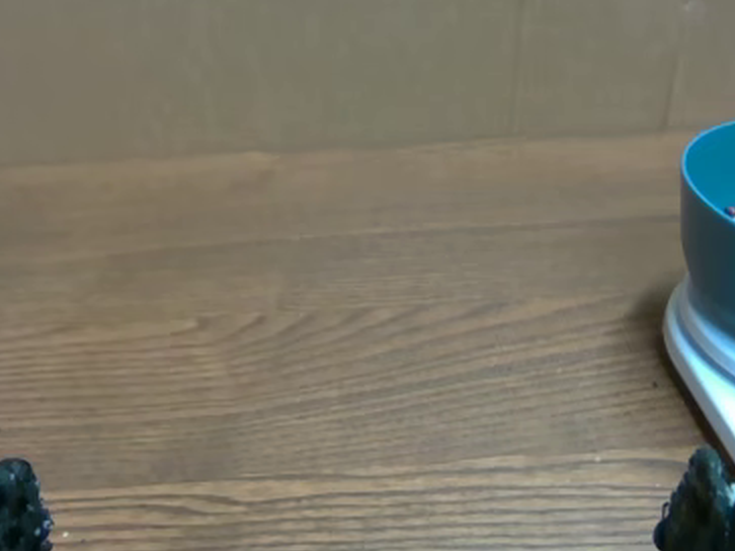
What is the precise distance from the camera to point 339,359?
0.360m

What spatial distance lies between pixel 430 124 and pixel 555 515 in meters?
0.405

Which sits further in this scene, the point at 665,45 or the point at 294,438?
the point at 665,45

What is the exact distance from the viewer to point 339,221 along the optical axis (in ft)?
1.601

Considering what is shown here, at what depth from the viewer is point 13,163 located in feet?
1.962

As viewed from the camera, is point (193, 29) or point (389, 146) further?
point (389, 146)

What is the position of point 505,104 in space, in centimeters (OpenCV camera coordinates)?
(12.5, -15.6, 59.6)

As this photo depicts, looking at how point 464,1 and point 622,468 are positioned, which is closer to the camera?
point 622,468

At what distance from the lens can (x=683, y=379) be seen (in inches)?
12.71

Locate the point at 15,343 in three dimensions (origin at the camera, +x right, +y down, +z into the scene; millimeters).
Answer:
(-205, 39, 381)

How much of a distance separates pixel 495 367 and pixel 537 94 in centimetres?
33.3

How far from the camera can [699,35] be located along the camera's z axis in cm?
57.2

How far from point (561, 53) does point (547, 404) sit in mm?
367

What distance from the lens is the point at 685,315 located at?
0.323 meters

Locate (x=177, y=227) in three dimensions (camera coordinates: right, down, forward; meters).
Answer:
(-0.142, -0.036, 0.491)

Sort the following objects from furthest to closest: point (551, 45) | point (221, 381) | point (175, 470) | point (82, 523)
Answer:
1. point (551, 45)
2. point (221, 381)
3. point (175, 470)
4. point (82, 523)

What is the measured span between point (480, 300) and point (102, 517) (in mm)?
235

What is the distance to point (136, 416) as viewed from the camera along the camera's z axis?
0.329 meters

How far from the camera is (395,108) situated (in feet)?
1.943

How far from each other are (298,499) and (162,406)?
9.5cm

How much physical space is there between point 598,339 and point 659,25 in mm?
345

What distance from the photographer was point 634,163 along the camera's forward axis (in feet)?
1.815

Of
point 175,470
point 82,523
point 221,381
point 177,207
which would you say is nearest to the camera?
point 82,523
